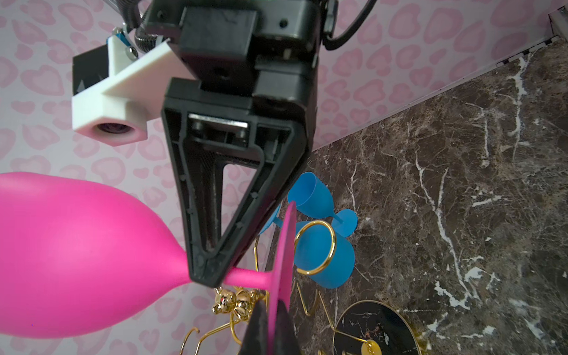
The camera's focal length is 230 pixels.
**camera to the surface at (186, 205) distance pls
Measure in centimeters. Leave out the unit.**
10.8

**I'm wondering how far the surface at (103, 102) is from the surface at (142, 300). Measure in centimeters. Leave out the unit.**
10.1

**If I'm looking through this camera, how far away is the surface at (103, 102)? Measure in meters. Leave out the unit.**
0.121

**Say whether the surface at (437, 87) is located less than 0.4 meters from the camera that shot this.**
Nope.

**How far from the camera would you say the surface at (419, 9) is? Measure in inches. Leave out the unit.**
21.4

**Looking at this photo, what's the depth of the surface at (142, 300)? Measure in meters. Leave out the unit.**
0.107

